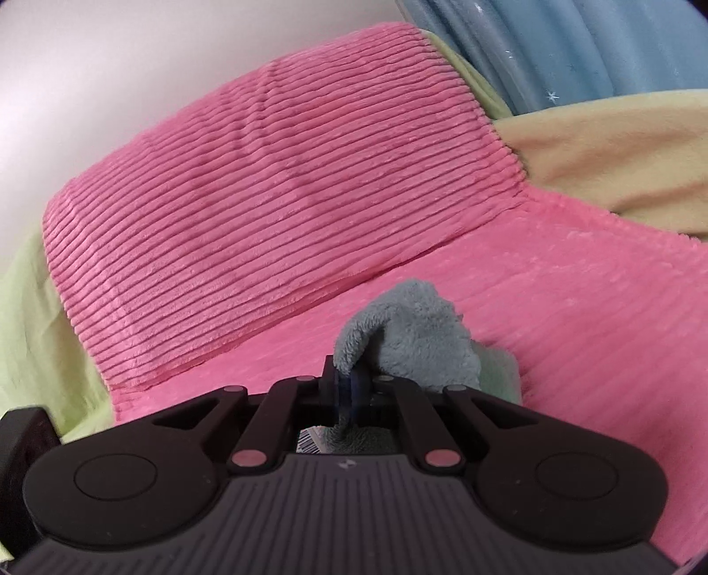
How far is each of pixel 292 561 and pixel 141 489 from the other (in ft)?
0.105

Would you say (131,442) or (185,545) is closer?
(185,545)

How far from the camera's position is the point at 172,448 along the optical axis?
0.185ft

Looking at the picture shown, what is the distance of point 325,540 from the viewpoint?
39 mm

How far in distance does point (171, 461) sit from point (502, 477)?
0.209 ft

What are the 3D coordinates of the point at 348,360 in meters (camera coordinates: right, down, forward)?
(-0.003, 0.022, 0.114)

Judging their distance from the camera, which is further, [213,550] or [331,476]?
[331,476]

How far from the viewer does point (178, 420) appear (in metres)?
0.073

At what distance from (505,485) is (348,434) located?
0.062 m

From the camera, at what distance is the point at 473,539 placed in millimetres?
37

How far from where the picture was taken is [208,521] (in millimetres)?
40

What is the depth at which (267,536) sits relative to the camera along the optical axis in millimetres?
39

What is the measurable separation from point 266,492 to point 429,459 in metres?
0.032

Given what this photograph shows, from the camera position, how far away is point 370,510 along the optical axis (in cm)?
4.6

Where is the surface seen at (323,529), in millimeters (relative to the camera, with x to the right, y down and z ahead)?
(-5, 36, 42)

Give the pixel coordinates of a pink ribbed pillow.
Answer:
[275,186]

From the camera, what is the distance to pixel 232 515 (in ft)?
0.139

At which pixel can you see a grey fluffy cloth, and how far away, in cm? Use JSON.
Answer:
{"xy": [411, 340], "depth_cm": 11.9}
